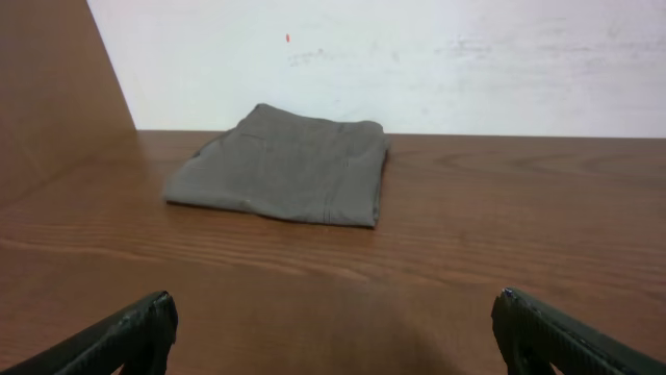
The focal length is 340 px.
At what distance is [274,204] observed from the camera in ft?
1.335

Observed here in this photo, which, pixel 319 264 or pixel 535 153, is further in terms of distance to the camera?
pixel 535 153

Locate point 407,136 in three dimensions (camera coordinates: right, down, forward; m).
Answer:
(0.127, -0.091, 0.596)

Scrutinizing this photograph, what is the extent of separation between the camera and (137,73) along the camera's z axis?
24.91 inches

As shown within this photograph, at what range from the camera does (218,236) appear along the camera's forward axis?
393mm

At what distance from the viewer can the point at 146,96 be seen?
65.6 cm

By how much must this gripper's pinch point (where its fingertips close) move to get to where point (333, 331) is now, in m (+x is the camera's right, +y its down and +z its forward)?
(0.000, 0.085, 0.184)

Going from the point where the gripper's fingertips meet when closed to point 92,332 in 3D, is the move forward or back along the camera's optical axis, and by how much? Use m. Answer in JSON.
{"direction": "back", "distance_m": 0.028}

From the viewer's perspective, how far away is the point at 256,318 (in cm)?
29.5

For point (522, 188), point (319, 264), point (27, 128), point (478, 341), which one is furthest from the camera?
point (27, 128)

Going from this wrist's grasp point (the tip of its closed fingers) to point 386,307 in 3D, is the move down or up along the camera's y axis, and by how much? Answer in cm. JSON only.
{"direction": "down", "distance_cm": 7.1}

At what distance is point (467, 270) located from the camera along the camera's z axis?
0.328 meters

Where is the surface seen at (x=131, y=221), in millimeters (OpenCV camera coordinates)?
(-261, 42, 430)

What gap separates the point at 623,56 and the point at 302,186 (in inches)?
19.83

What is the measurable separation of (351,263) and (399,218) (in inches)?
3.66

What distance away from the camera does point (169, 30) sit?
1.907 ft

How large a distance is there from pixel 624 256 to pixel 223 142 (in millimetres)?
518

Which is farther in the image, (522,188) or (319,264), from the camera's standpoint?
(522,188)

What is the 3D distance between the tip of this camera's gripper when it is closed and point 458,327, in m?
0.222

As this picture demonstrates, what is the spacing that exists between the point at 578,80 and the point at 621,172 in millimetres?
155

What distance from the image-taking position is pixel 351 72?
1.858 feet

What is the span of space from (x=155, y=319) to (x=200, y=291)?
263 millimetres

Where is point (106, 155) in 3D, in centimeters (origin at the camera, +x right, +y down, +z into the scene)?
(-41.4, -5.9, 60.6)

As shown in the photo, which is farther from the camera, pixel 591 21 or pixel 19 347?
pixel 591 21

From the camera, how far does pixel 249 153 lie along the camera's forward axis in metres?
0.500

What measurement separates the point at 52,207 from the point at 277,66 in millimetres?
396

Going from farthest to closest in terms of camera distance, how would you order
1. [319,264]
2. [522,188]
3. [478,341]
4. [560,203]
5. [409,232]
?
1. [522,188]
2. [560,203]
3. [409,232]
4. [319,264]
5. [478,341]
